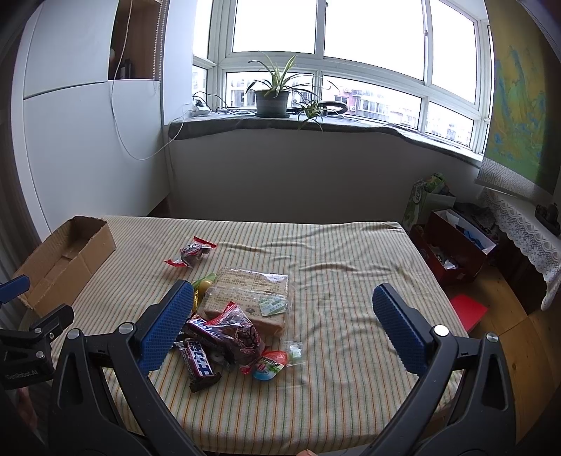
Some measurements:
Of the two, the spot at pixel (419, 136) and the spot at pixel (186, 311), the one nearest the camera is the spot at pixel (186, 311).
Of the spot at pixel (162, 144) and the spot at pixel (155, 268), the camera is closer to the spot at pixel (155, 268).
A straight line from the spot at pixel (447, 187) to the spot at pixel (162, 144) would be 48.8 in long.
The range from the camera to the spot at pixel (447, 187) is 29.2 in.
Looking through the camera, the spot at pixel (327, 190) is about 33.0 in away.
